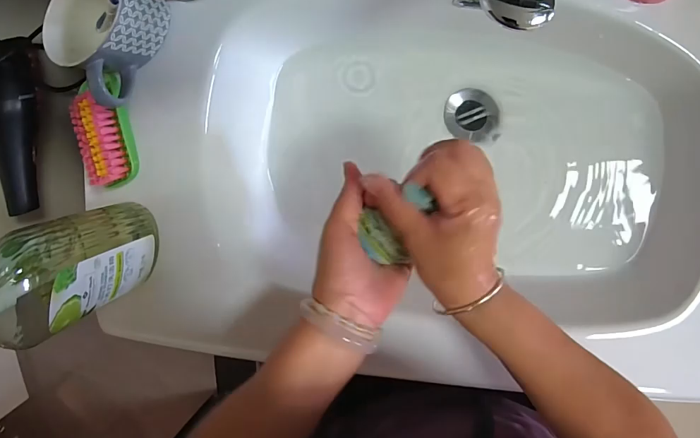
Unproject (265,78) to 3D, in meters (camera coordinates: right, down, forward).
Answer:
(-0.088, -0.150, 0.436)

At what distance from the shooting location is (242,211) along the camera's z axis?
0.434m

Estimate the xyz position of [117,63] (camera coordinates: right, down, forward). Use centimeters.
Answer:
(-22.4, -16.0, 36.2)

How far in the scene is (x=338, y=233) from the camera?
1.077 feet

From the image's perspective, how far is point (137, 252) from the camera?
36.4cm

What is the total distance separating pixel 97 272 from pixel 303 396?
19.4cm

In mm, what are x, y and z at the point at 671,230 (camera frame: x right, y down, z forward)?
(327, -4, 357)

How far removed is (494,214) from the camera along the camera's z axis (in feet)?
0.938

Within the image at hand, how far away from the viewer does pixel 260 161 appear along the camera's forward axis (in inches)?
17.84

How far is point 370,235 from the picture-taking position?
33.2cm

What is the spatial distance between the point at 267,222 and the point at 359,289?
0.179 m

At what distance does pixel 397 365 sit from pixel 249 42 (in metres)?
0.344

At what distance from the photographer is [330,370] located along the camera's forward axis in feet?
1.012

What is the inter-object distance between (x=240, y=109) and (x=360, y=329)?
0.250m

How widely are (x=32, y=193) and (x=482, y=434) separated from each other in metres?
0.543

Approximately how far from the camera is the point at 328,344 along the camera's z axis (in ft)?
1.012

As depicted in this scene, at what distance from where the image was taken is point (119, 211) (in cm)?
38.9
